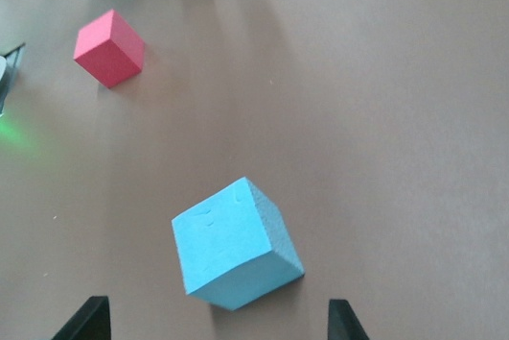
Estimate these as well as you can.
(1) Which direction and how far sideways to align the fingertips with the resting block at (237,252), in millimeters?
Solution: 6 mm to the right
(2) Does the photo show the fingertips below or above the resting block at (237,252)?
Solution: below
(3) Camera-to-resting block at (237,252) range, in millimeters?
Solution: 228 mm
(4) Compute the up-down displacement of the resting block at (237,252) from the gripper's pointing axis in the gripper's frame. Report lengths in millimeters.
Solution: 3 mm up
